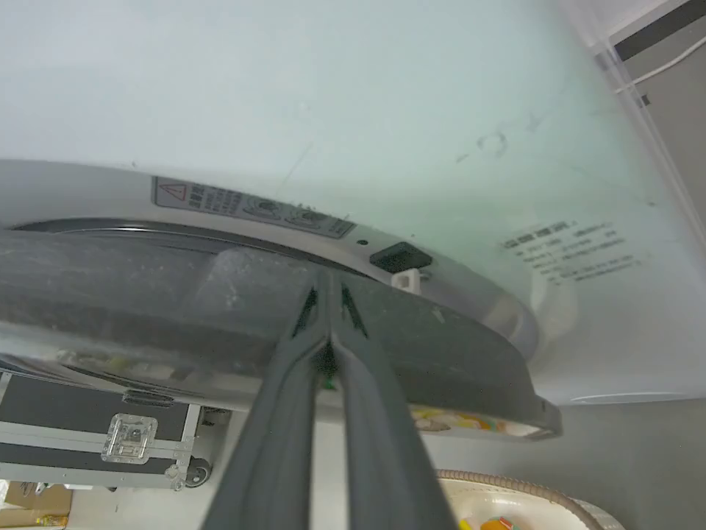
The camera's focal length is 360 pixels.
Out of the spot at pixel <475, 238> and the spot at pixel <665, 492>, which is closer in?
spot at pixel <475, 238>
So how far away from us is the spot at pixel <58, 85> in this picture (centimetres)? Digits only.
6.6
Pick the nearer of the spot at pixel <627, 418> and the spot at pixel <309, 59>.
spot at pixel <309, 59>
If I drew a straight line from the spot at pixel <350, 79> to the spot at pixel <58, 85>, how long would it be (centimetres)? Digits only.
5.9
How far away from the viewer does the spot at pixel <350, 79> sit (centimetres)? Digits only.
6.4
